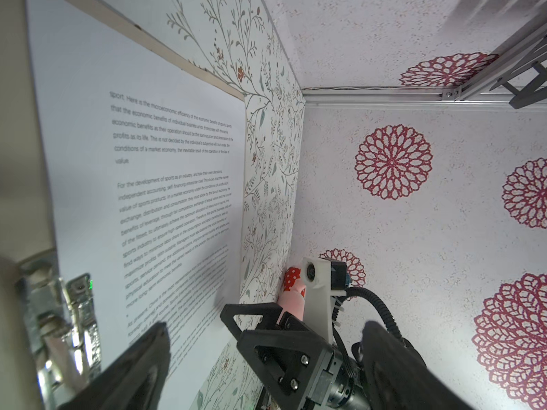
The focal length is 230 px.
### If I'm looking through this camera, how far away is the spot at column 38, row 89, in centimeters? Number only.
8.7

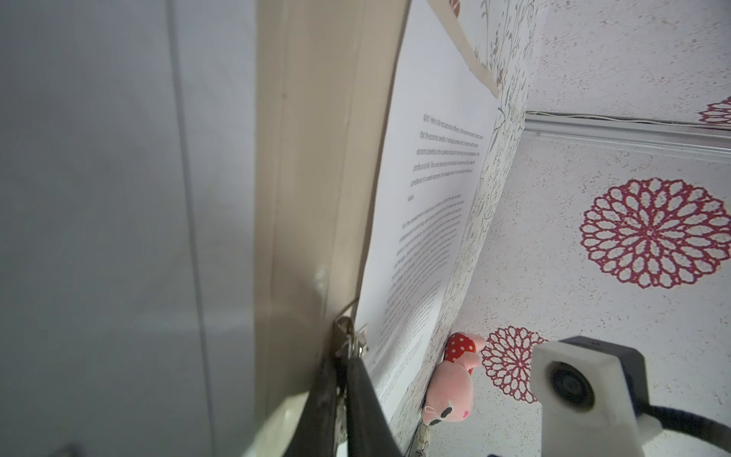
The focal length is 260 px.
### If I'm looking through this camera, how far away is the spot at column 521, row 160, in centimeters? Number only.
62.5

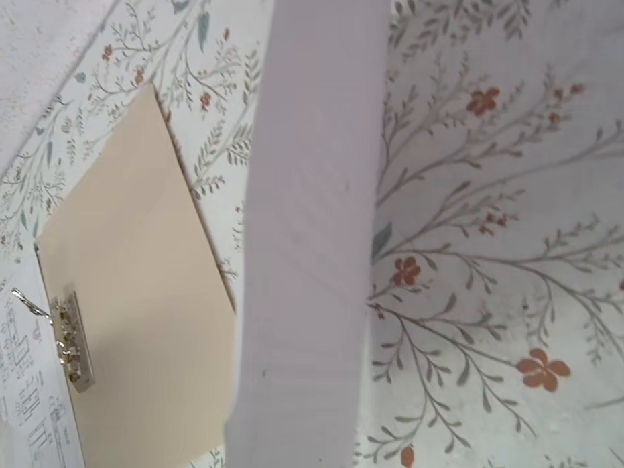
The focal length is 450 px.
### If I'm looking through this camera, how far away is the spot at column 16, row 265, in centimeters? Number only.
54.8

